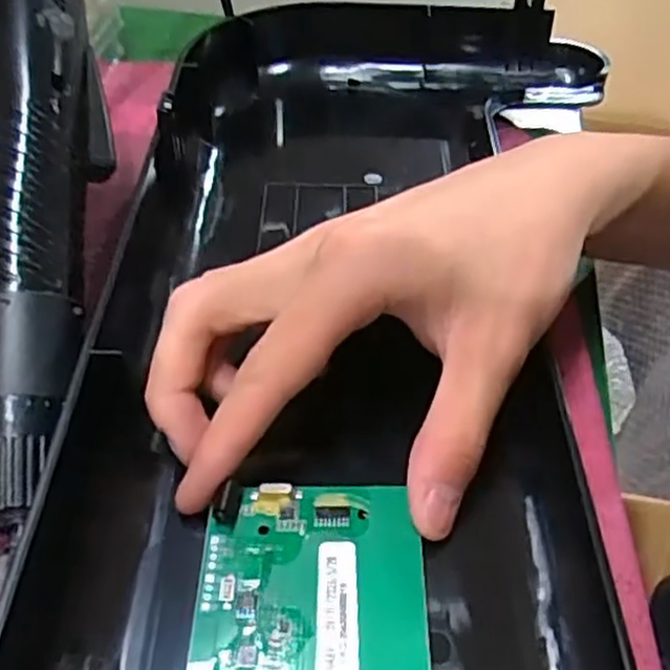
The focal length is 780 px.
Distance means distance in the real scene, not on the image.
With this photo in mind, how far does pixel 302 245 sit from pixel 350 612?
106 millimetres

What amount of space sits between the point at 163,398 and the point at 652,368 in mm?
716

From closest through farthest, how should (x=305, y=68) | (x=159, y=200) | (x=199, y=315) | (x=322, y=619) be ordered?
1. (x=322, y=619)
2. (x=199, y=315)
3. (x=159, y=200)
4. (x=305, y=68)

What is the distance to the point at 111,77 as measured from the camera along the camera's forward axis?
424 millimetres

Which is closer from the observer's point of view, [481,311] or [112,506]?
[481,311]

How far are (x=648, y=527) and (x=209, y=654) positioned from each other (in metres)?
0.396

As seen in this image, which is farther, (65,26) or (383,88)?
(383,88)

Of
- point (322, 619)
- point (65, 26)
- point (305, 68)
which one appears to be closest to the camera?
point (322, 619)

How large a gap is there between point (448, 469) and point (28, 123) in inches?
6.63

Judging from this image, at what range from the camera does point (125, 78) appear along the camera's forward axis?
0.423m

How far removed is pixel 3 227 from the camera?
0.789 feet

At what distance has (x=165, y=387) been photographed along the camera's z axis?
9.34 inches

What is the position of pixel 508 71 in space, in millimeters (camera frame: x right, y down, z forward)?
(94, -142, 408)

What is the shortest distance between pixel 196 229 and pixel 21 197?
9.4 cm

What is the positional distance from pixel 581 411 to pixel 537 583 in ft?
0.228

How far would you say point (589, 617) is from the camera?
20.8cm

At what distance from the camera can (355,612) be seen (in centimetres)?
20.7

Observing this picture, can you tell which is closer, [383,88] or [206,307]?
[206,307]

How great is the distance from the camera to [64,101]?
0.868 ft

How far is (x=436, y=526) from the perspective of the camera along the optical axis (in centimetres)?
22.2

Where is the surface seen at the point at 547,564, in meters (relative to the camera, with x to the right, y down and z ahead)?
(0.061, 0.065, 0.220)

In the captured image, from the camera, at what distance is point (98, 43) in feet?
1.451

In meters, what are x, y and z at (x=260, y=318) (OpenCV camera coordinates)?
(-0.022, -0.005, 0.240)
